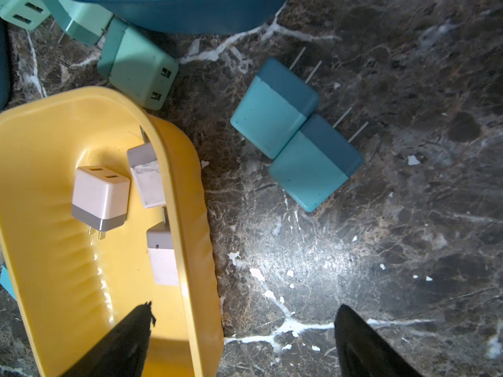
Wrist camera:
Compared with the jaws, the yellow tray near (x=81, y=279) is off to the left.
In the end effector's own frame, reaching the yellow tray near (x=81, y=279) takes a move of 6.6 inches to the left, 3.4 inches down and 3.8 inches forward.
